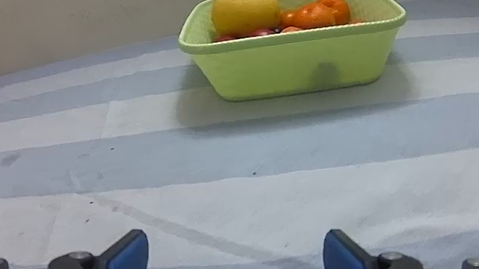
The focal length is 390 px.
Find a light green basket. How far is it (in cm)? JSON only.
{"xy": [279, 64], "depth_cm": 27.1}
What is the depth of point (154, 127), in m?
0.297
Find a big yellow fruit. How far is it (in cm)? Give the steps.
Pixel: (241, 9)
Edge pixels: (211, 17), (277, 3)
Span in pixels = √((277 - 211)² + (17 - 3)²) = 67 px
Physical span ≈ 6.4 cm
Distance = focal length × physical span / span in pixels = 390 × 6.4 / 67 = 37.3 cm
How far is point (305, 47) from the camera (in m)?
0.259
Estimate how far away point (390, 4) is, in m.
0.287
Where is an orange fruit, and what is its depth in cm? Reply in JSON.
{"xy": [314, 14], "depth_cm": 34.5}
